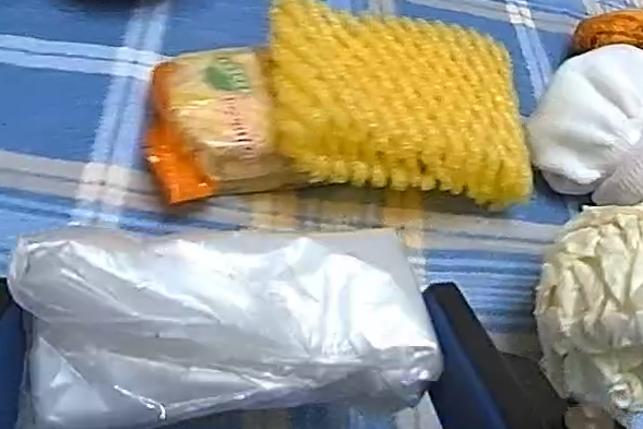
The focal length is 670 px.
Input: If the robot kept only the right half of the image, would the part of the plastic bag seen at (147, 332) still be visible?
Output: No
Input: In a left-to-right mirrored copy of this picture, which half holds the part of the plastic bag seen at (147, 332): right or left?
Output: Right
